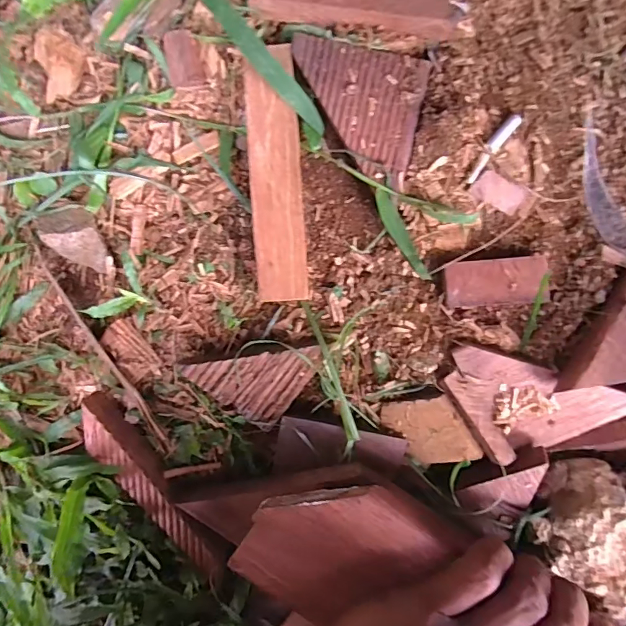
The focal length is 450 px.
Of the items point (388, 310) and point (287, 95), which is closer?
point (287, 95)

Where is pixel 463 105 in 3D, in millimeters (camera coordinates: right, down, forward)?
(96, -132, 284)

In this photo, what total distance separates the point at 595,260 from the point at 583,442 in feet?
0.403

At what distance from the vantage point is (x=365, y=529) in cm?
24.7

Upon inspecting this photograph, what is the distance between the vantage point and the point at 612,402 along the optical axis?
0.284 metres

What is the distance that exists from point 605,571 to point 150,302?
32.8 cm

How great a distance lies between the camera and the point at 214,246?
30.1 centimetres

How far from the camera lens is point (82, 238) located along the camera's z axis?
0.968 feet

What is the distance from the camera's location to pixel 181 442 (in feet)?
0.991

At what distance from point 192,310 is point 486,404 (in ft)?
0.673

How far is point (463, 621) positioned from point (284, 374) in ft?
0.526

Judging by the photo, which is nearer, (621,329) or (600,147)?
(621,329)

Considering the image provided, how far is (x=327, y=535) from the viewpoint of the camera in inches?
9.98

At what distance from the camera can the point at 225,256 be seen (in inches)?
11.84

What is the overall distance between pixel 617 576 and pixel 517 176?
10.17 inches

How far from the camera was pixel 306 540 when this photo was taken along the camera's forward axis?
10.10 inches

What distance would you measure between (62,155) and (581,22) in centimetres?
37.1

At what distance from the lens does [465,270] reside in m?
0.297

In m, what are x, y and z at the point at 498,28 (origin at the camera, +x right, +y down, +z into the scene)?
(0.128, -0.197, 0.309)

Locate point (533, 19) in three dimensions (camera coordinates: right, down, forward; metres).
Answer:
(0.155, -0.206, 0.313)
